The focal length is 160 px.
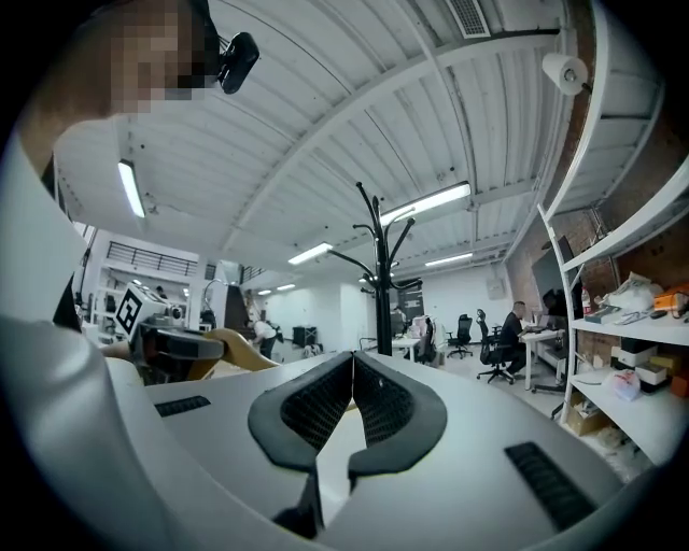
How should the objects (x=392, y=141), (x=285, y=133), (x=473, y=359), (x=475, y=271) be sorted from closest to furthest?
(x=285, y=133), (x=392, y=141), (x=473, y=359), (x=475, y=271)

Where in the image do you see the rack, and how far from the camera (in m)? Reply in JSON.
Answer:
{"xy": [382, 297], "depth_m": 0.528}

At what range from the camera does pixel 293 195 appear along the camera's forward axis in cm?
208.8

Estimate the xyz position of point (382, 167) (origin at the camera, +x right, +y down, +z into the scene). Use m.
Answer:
(0.387, -1.272, 1.690)

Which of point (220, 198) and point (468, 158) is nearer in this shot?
point (468, 158)

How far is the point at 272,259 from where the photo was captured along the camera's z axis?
4220mm

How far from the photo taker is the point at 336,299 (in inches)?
180.83

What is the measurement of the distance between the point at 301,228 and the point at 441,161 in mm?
2488

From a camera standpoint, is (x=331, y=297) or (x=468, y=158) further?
(x=331, y=297)

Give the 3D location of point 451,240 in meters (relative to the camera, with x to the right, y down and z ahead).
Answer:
(2.494, -0.845, 3.557)

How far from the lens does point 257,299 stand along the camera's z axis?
5148 millimetres

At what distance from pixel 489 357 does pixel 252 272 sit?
6652 mm

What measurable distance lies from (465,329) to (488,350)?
6.373 ft

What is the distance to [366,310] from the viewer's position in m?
4.955

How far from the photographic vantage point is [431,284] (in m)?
5.077

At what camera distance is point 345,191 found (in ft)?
6.798

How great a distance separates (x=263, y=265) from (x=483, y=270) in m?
6.493

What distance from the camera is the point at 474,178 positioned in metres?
1.684
